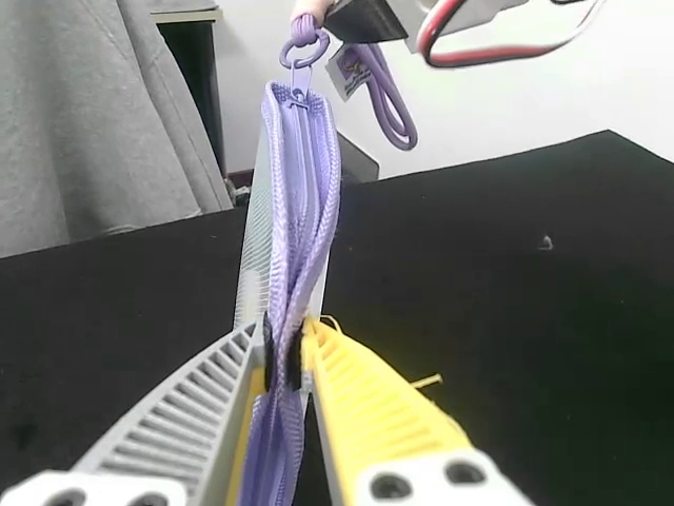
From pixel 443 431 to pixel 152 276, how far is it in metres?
0.378

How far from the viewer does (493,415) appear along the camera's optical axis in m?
0.327

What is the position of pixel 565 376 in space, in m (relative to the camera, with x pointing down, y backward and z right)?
(0.096, -0.354, 0.176)

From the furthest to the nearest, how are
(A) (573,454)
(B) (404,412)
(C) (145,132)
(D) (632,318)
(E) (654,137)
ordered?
1. (E) (654,137)
2. (C) (145,132)
3. (D) (632,318)
4. (A) (573,454)
5. (B) (404,412)

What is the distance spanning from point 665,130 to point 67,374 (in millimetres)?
763

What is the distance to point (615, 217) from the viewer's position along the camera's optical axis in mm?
521

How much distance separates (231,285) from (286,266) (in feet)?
0.960

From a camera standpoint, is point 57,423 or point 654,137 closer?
point 57,423

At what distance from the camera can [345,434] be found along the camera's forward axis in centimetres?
9.0

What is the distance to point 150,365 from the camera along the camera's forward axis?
347mm

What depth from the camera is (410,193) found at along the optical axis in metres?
0.547

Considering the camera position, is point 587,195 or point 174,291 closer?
point 174,291

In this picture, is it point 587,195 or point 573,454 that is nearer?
point 573,454

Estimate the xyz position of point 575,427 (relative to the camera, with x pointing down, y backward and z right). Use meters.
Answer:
(0.121, -0.321, 0.167)

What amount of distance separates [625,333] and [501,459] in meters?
0.172

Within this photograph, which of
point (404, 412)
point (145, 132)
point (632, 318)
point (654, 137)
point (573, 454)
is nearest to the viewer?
point (404, 412)

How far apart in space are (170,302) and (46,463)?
14.5 centimetres

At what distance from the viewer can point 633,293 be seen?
0.428 metres

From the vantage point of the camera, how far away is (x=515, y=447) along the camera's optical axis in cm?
30.8

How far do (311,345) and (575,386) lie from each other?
0.991 feet

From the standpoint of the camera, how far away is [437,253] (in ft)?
1.522

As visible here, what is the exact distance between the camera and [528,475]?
0.961ft

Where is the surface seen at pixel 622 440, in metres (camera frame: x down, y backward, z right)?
(0.127, -0.315, 0.195)
